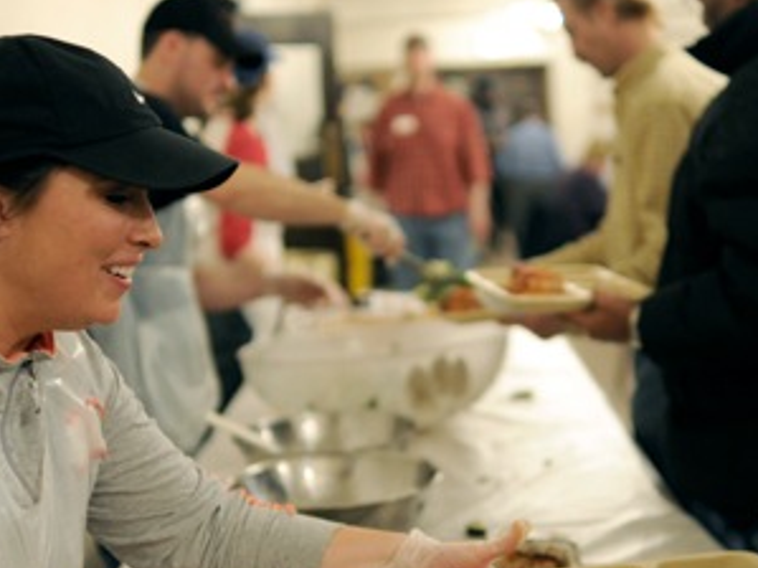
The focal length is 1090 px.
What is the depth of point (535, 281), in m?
2.80
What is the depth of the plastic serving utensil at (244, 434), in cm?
243.6
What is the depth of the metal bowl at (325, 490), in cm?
219.3
